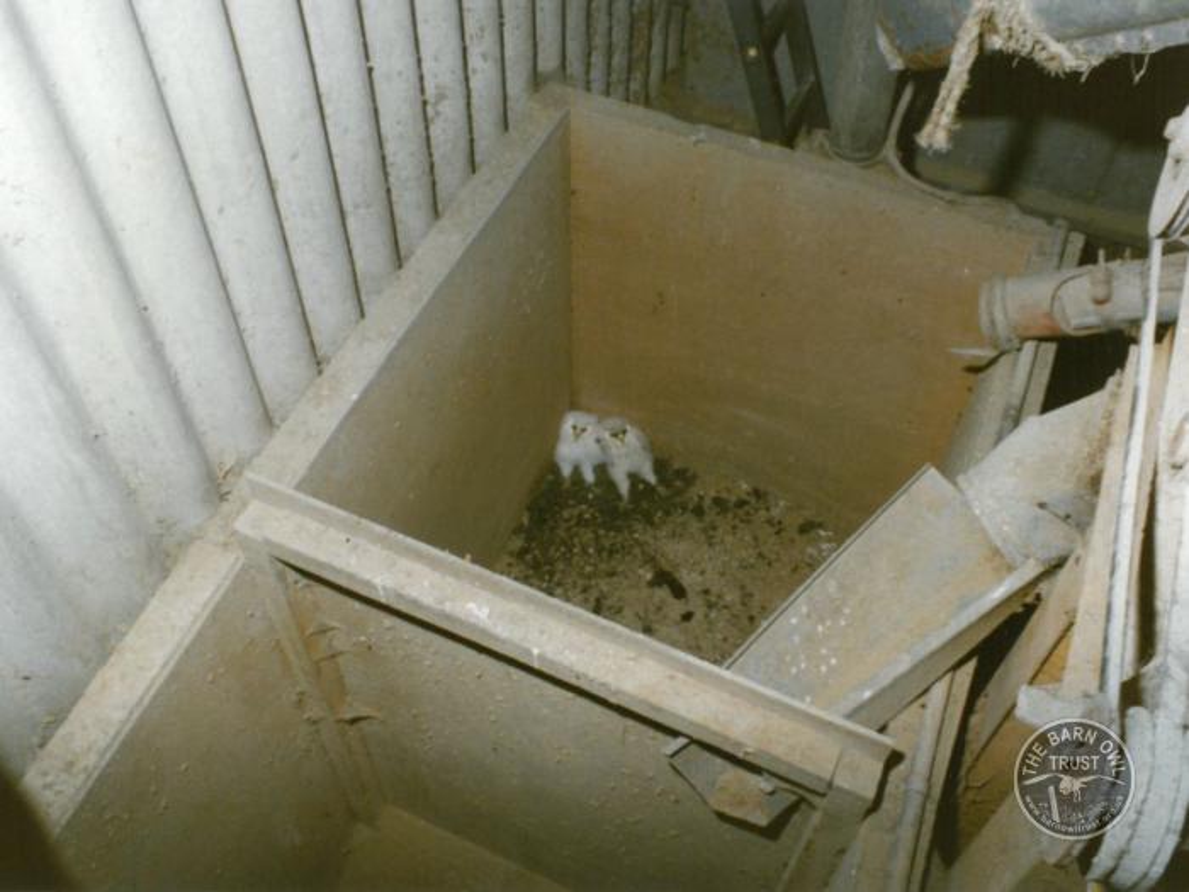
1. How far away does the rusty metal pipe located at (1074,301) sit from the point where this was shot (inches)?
About 98.4 inches.
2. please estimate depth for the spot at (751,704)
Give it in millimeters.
About 2143 millimeters.
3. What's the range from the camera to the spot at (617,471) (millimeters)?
About 3639 millimeters.
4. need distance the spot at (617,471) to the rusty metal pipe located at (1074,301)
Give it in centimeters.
About 149.4 centimeters.
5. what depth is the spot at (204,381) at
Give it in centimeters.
About 227.6 centimeters.
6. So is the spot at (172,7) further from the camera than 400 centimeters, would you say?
No.
